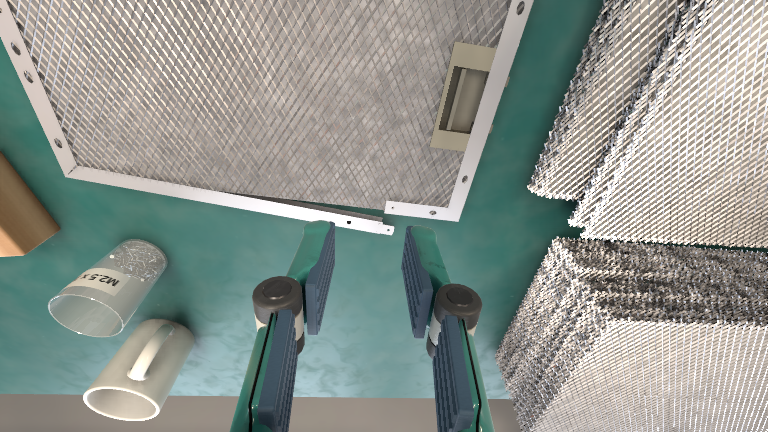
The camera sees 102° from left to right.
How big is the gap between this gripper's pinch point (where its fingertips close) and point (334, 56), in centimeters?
18.4

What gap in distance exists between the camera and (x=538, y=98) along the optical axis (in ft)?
0.888

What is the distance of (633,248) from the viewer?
0.355 meters

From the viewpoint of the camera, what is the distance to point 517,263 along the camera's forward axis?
378 millimetres

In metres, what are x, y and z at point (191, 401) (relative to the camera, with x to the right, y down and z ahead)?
(-0.813, 0.784, 1.316)

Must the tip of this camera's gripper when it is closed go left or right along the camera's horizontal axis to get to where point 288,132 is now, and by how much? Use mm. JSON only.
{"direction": "left", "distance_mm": 78}

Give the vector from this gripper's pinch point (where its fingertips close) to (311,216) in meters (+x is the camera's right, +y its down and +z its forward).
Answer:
(-0.069, -0.020, 0.189)

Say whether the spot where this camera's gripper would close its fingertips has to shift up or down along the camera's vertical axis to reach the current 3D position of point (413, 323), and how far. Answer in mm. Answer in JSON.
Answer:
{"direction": "down", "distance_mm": 19}

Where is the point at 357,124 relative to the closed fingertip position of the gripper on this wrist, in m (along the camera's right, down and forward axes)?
(-0.017, -0.101, 0.139)

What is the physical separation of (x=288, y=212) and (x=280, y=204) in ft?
0.038

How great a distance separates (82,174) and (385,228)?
293mm

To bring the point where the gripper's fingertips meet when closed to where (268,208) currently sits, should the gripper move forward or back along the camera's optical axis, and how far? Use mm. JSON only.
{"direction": "forward", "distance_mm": 183}

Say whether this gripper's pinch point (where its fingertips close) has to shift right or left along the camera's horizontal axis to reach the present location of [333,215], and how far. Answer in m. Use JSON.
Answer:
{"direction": "left", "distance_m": 0.046}

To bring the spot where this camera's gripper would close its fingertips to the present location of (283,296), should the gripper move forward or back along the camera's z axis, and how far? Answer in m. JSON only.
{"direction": "back", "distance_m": 0.040}

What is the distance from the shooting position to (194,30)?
0.764 ft

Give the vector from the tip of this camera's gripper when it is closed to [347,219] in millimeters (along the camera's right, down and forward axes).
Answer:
(-32, -17, 192)

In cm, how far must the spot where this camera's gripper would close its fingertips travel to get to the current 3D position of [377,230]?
19.9

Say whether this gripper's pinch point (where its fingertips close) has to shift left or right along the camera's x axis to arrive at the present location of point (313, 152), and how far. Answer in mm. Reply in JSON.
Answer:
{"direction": "left", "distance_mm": 59}

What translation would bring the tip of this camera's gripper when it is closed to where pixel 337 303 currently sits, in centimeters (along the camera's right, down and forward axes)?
(-5.5, 9.5, 27.8)
